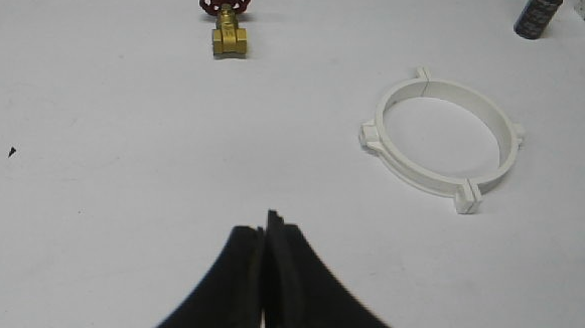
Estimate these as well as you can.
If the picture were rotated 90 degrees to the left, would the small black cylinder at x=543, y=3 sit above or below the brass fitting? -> above
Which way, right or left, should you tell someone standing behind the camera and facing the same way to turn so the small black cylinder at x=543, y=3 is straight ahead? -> right
